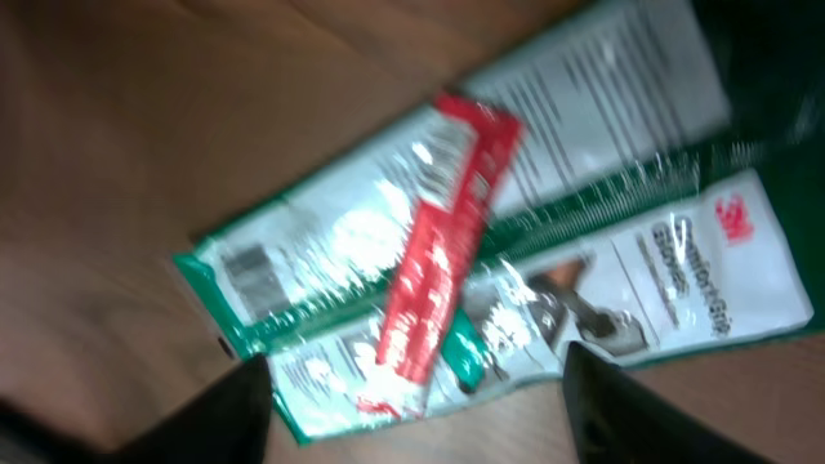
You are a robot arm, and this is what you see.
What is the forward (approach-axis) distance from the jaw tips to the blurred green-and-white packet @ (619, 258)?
6.7 centimeters or so.

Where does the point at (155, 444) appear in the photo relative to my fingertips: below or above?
The point at (155, 444) appears below the fingertips in the photo.

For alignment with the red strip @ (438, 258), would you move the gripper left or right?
right

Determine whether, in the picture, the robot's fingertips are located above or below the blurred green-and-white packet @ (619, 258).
In the picture, the robot's fingertips are below the blurred green-and-white packet @ (619, 258).

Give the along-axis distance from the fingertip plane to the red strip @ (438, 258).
Close to 8.6 centimeters.

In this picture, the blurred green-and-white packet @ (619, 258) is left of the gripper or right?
From what I can see, right.

